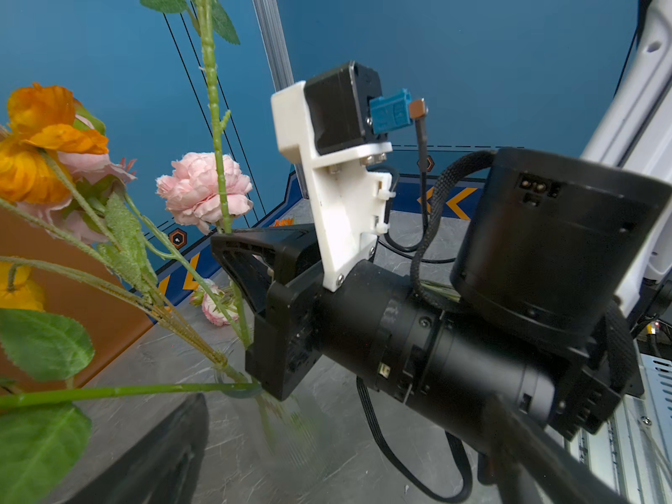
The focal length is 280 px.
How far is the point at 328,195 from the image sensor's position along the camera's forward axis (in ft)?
0.444

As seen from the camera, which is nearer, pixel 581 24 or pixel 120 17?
pixel 581 24

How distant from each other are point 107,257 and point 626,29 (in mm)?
771

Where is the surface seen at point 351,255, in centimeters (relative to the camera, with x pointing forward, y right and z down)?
(14.6, 0.8, 0.2)

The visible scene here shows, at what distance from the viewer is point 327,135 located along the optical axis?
0.123m

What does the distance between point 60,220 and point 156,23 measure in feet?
1.764

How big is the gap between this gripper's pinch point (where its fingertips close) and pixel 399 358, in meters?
0.045

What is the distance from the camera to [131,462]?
0.222ft

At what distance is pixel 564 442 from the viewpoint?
333 millimetres

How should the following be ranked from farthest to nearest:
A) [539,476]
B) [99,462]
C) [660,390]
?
[99,462] > [660,390] > [539,476]

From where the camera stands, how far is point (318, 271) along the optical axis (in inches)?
5.59

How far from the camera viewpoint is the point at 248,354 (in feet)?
0.488

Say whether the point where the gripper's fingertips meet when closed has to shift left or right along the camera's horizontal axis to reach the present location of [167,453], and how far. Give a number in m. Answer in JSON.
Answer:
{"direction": "left", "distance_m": 0.046}

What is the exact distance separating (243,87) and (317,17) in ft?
0.802

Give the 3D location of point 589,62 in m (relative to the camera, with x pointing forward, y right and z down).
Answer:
(0.489, 0.462, -0.322)

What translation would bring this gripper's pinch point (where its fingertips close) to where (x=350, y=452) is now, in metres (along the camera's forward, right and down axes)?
(0.273, 0.017, 0.192)

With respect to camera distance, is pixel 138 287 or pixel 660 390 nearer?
pixel 138 287

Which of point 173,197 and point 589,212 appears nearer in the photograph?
point 589,212

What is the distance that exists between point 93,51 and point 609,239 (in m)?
0.707

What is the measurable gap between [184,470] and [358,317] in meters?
0.083

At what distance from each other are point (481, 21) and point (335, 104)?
2.060 feet

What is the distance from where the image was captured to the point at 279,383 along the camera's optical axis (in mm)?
141

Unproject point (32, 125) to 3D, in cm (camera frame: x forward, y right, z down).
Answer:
(16.8, -17.5, -6.8)

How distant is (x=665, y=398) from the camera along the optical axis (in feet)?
1.128

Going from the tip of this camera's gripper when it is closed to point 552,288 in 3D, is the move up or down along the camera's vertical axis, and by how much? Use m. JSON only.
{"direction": "up", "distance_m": 0.037}

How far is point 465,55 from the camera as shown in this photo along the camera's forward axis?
1.905 ft

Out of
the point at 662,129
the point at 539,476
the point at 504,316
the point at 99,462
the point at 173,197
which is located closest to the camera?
the point at 539,476
